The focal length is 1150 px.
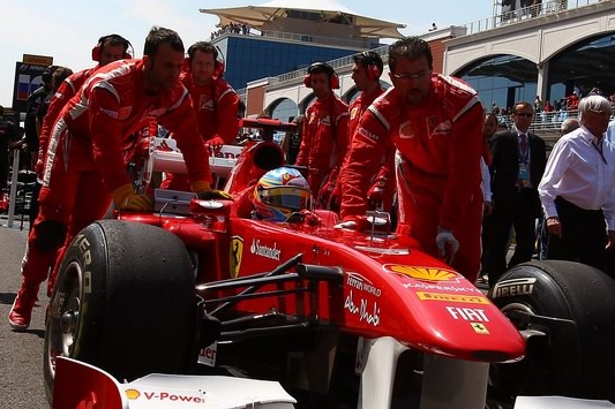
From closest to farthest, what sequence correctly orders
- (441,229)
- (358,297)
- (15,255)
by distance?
(358,297), (441,229), (15,255)

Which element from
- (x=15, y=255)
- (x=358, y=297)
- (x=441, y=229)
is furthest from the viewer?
(x=15, y=255)

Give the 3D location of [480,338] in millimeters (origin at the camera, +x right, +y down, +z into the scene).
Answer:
(548, 424, 3622)

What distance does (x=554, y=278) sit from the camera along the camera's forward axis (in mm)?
4692

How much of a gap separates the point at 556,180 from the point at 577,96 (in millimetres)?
35094

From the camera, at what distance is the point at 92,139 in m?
6.53

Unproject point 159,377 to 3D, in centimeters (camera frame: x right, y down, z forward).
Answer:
(-51, 59, 394)

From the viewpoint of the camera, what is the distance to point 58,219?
22.9 feet

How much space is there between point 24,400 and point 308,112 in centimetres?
556

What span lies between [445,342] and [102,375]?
109cm

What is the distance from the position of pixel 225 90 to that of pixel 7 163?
11.5m

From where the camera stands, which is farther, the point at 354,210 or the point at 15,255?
the point at 15,255

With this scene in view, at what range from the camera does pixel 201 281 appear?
19.4 ft

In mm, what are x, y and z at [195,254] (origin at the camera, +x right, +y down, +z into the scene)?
(-576, 256, 5912)

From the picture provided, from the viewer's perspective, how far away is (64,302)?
16.1 feet

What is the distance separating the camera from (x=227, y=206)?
5.74m

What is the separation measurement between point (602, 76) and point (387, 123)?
41.8 m

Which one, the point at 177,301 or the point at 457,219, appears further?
the point at 457,219

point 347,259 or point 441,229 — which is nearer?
point 347,259

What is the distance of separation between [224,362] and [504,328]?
5.86ft

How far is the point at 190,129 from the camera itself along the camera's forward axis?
6844 millimetres

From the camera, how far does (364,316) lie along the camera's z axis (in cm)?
405

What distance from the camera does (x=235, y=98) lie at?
9415 millimetres
